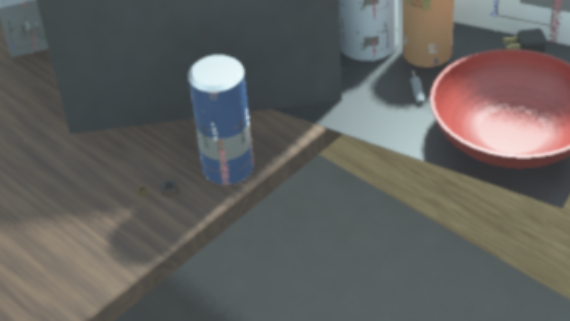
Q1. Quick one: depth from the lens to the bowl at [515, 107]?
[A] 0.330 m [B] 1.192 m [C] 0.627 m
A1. [B]

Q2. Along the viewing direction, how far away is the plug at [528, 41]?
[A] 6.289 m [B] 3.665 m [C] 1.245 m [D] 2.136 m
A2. [C]

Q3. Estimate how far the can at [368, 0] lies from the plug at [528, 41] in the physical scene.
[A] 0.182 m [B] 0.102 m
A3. [A]

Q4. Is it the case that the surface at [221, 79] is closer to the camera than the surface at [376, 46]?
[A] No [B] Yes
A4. [B]

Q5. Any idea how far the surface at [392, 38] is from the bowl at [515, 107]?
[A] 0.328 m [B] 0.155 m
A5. [B]

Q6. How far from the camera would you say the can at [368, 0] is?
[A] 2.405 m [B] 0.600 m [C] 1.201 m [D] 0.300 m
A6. [C]

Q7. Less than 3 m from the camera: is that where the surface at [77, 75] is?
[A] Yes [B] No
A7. [A]

